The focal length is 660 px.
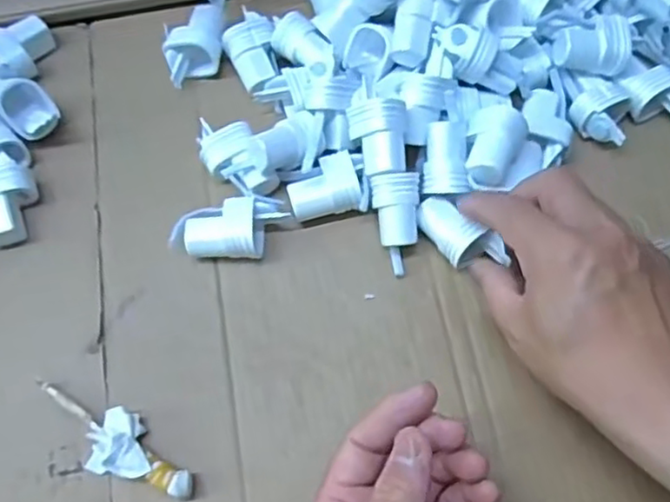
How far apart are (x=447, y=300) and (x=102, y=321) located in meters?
0.21

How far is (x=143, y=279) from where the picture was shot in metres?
0.41

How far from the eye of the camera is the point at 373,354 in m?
0.39

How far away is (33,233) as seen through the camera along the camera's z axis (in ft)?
1.38

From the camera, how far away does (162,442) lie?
367mm

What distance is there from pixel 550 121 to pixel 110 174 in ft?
0.95

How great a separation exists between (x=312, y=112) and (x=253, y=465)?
21.3 cm

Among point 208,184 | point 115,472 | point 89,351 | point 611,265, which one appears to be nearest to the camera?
point 611,265

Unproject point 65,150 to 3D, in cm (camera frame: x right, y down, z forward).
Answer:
(-17.7, -6.6, 44.6)

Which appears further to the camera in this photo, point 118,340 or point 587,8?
point 587,8

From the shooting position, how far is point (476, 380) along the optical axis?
37.7cm

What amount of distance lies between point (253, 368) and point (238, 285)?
54mm

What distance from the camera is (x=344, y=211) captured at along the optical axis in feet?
1.34

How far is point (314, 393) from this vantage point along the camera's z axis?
37.8 cm

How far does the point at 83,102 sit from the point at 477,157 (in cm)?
27.0

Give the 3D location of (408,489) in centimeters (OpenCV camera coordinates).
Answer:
(3.2, 10.3, 27.7)

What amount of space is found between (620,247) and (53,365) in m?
0.32

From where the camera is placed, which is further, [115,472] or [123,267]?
[123,267]

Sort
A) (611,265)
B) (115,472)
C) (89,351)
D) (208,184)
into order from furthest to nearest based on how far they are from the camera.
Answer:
(208,184) → (89,351) → (115,472) → (611,265)

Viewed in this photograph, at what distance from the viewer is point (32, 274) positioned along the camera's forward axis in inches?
16.04

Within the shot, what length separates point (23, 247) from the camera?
41.8 centimetres

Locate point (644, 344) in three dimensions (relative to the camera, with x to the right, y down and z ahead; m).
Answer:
(0.144, 0.044, 0.296)

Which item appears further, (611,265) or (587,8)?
(587,8)
